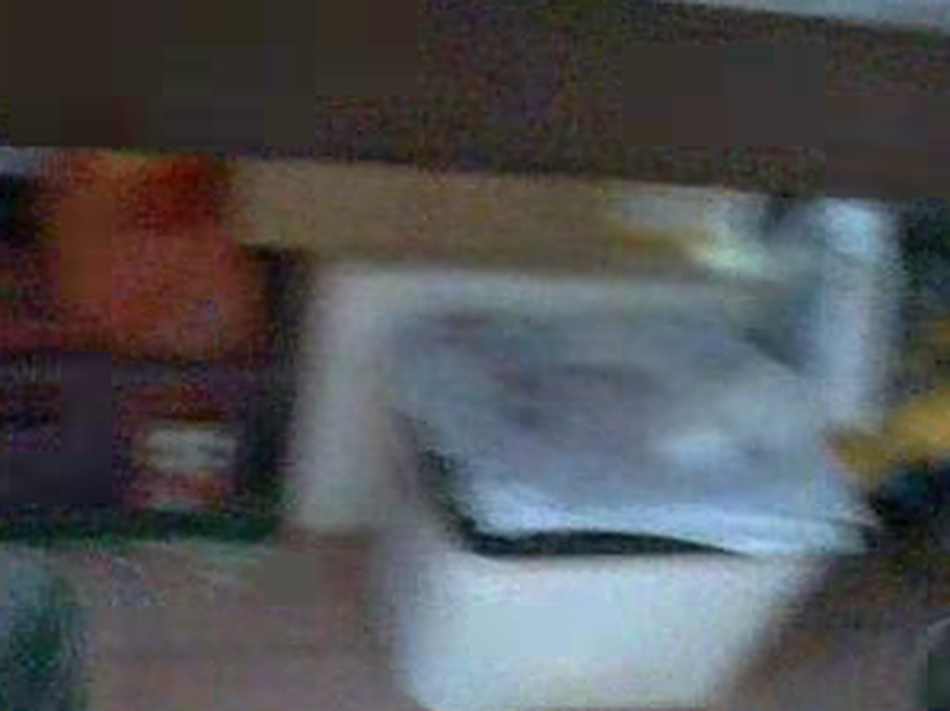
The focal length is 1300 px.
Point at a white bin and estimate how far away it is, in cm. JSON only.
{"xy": [492, 632], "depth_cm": 96.0}
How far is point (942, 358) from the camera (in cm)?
103.7
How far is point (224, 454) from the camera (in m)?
1.09
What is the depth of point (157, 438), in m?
1.06
